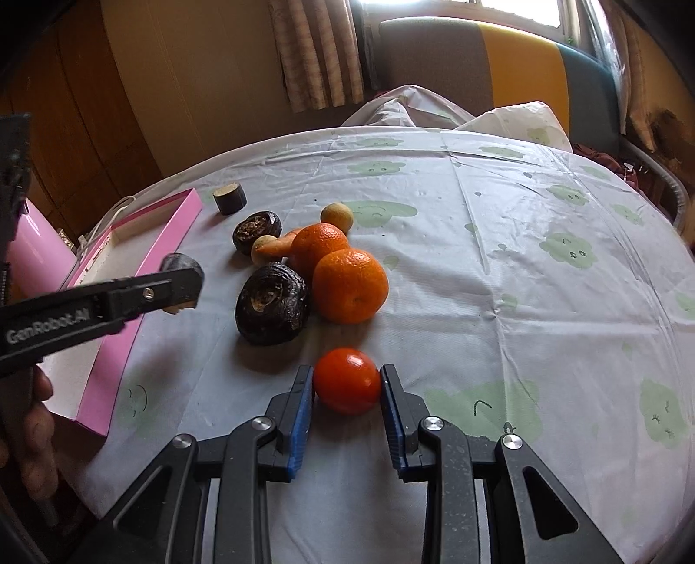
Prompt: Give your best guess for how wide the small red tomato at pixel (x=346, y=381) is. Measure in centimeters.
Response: 2.8 cm

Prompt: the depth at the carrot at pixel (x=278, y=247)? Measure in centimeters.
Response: 16.9 cm

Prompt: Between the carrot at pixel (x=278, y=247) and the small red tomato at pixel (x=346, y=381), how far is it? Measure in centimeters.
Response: 10.2 cm

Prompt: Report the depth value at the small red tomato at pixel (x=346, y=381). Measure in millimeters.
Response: 106 mm

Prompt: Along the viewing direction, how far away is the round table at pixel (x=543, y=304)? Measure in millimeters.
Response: 137 mm

